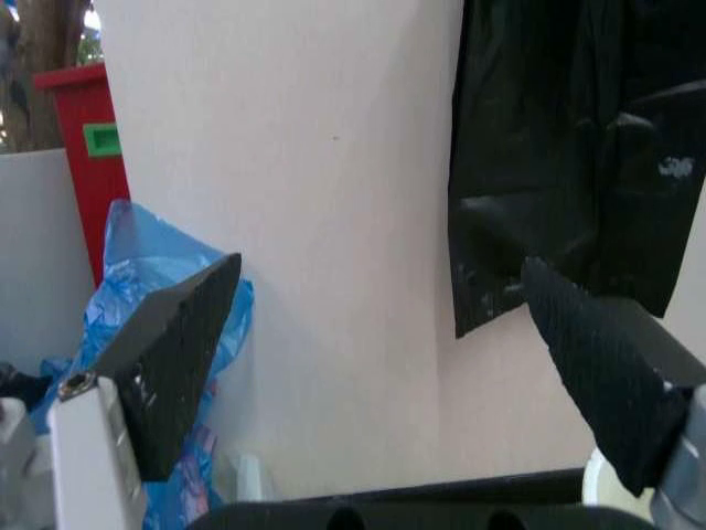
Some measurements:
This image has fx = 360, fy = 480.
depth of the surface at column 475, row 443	59.4 cm.
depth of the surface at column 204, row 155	45.9 cm.
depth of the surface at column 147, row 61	42.9 cm.
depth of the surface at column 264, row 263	50.1 cm.
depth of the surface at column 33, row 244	64.6 cm.
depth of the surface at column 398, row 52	44.2 cm.
